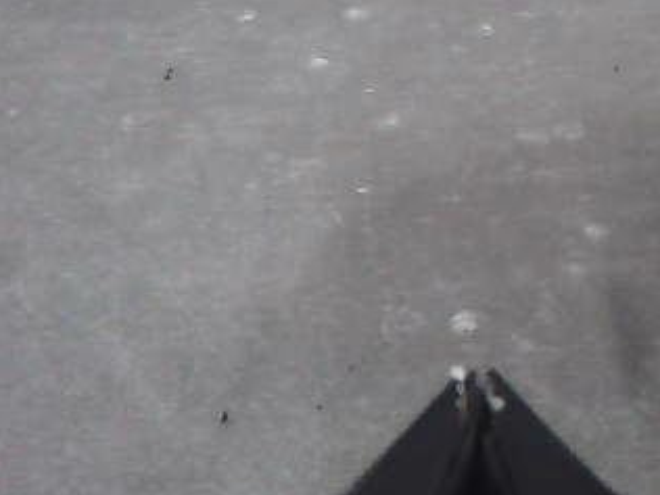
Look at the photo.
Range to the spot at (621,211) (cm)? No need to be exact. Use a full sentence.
The spot at (621,211) sits 37 cm from the camera.
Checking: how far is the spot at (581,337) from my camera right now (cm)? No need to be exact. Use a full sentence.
Along the camera's viewing axis, the spot at (581,337) is 32 cm out.
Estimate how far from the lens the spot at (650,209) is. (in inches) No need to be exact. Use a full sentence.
In camera coordinates, the spot at (650,209) has a depth of 15 in.
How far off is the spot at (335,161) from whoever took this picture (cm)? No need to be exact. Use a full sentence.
The distance between the lens and the spot at (335,161) is 43 cm.
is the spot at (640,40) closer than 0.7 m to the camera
Yes.
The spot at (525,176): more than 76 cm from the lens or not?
No.
